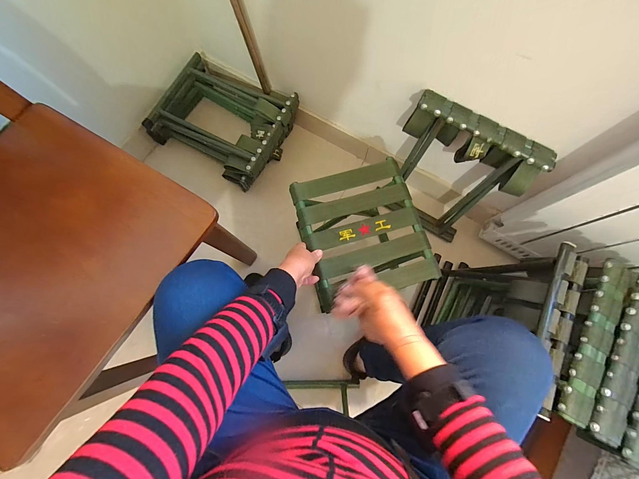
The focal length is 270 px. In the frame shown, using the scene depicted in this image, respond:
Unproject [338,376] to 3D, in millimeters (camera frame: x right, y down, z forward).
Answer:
(56, 402, 799)

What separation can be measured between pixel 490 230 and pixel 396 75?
1.704 ft

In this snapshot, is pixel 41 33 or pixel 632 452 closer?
pixel 632 452

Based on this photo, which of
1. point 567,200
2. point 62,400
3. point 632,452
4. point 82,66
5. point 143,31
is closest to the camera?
point 62,400

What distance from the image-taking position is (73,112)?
2.403 feet

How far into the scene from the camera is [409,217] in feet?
2.011

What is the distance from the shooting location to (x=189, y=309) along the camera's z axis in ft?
1.230

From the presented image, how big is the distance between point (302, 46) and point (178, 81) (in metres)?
0.437

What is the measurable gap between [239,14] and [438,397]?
0.878 m

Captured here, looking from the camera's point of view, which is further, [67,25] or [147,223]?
[67,25]

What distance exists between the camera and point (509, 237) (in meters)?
0.761

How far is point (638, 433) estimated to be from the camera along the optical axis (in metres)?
0.435

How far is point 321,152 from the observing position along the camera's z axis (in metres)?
1.001

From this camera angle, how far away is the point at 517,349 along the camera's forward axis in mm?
389

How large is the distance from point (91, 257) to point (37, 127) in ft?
0.928

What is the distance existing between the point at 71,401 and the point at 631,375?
0.888 m

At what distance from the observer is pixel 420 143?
0.677 m

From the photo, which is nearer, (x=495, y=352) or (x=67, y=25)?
(x=495, y=352)

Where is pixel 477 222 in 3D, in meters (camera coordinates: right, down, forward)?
(0.534, -0.058, 0.919)

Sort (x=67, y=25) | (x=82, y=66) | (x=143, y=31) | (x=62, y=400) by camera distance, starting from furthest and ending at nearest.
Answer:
1. (x=143, y=31)
2. (x=82, y=66)
3. (x=67, y=25)
4. (x=62, y=400)

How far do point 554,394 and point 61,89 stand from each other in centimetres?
126.1

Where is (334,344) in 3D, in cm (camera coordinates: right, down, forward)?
(4.6, 31.7, 82.0)

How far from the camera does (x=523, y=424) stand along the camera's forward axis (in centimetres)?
37.7
